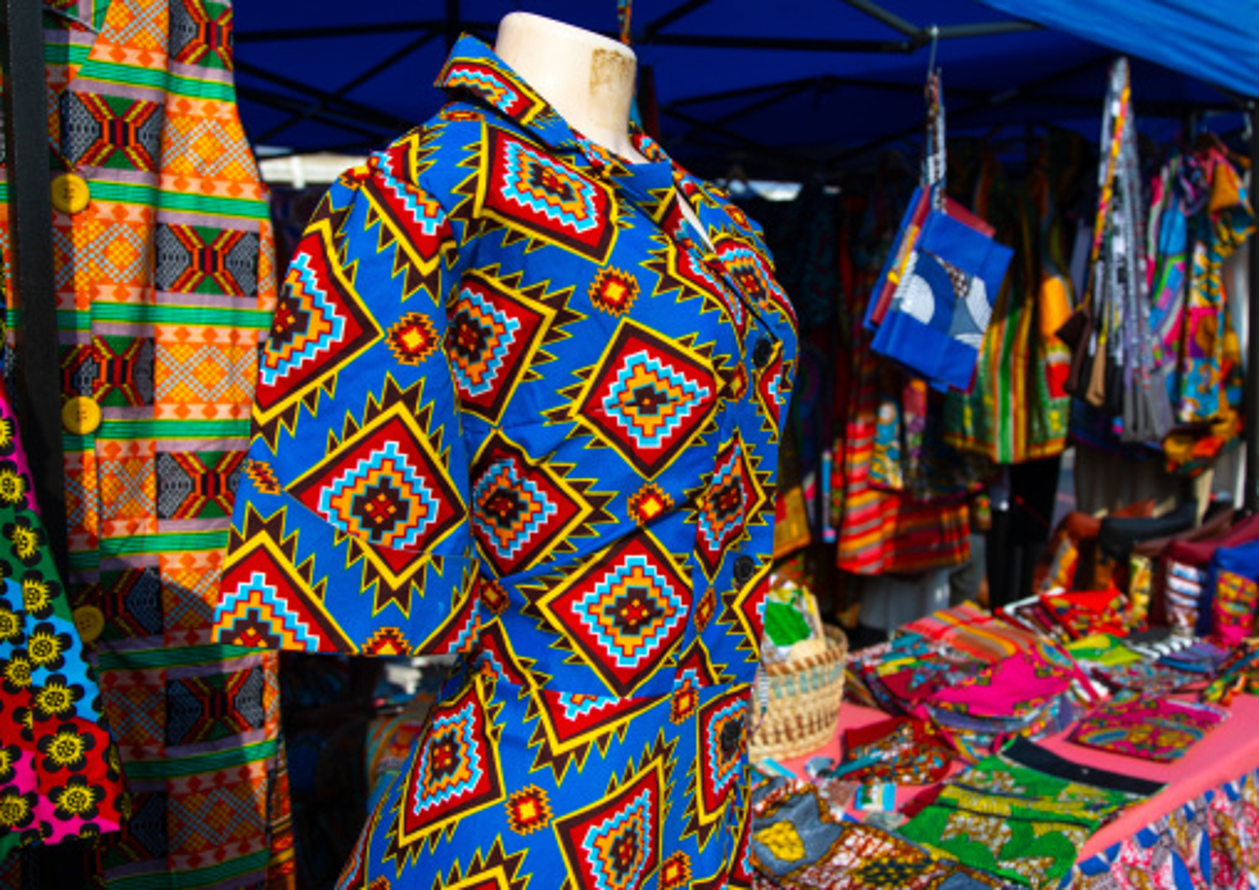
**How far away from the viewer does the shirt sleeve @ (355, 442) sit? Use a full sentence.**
In camera coordinates, the shirt sleeve @ (355, 442) has a depth of 42.8 in.

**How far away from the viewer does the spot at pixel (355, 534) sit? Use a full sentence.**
In camera coordinates, the spot at pixel (355, 534) has a depth of 42.8 in.

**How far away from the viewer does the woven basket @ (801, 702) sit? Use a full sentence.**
In camera coordinates, the woven basket @ (801, 702) has a depth of 69.9 in.

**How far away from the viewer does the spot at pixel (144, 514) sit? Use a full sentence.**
In camera coordinates, the spot at pixel (144, 514) has a depth of 50.6 in.

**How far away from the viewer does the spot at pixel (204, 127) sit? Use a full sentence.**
In camera coordinates, the spot at pixel (204, 127) has a depth of 51.1 in.

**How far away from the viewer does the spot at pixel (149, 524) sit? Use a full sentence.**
In camera coordinates, the spot at pixel (149, 524) has a depth of 50.6 in.

